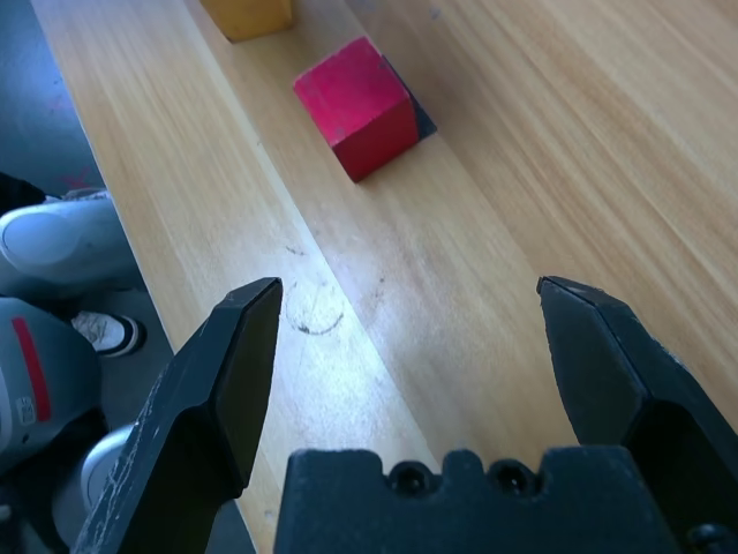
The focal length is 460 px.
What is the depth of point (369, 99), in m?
0.19
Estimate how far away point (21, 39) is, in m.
1.54
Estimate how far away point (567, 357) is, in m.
0.10
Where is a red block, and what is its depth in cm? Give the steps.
Location: (352, 92)
Opposite edges: (329, 58), (393, 157)
Size in pixels = sqrt((393 - 329)^2 + (157 - 58)^2) = 118 px
Physical size ≈ 5.3 cm
Depth = focal length * physical size / size in pixels = 460 * 5.3 / 118 = 20.7 cm
